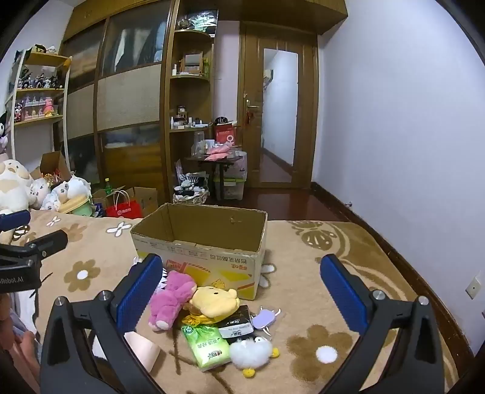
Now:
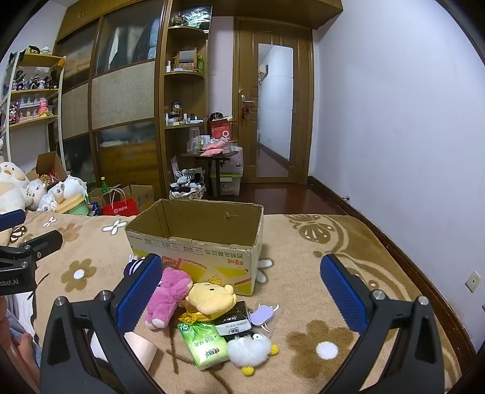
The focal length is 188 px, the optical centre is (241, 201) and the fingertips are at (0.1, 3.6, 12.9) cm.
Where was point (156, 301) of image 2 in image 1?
[160, 303]
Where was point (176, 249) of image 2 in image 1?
[181, 253]
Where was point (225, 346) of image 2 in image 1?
[227, 349]
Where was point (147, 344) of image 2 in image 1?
[150, 345]
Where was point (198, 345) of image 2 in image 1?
[201, 346]
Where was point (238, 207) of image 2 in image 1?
[242, 213]
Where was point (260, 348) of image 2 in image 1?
[261, 351]
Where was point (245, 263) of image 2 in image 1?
[248, 268]
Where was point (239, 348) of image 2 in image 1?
[241, 350]
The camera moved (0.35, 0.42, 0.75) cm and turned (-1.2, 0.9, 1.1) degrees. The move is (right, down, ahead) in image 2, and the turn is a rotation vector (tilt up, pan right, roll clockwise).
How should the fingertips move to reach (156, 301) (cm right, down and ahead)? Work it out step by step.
Same point in image 1: (160, 303)
Lens distortion: too large to triangulate
Depth by eye ≈ 23.2 cm
Right of the camera ≈ -12.9 cm
Down from the camera ≈ 15.2 cm
Offset = (right, down, depth) − fingertips = (-12.9, 15.2, 23.2) − (0.1, 3.6, 12.9) = (-13.0, 11.6, 10.3) cm
If I closed now, would that point be between the fingertips? no
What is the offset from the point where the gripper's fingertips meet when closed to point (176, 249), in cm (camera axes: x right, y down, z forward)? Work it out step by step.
Same point in image 1: (181, 253)
Lens distortion: small
Corrected for the turn = (181, 253) rotated by (1.2, -0.9, -1.1) degrees = (179, 250)
Shift in x = 179 − 176 = 3 px, too small to triangulate
Depth by eye ≈ 28.4 cm
Right of the camera ≈ -10.5 cm
Down from the camera ≈ 7.9 cm
Offset = (right, down, depth) − fingertips = (-10.5, 7.9, 28.4) − (0.1, 3.6, 12.9) = (-10.6, 4.3, 15.5) cm
If I closed now, would that point be between the fingertips? no
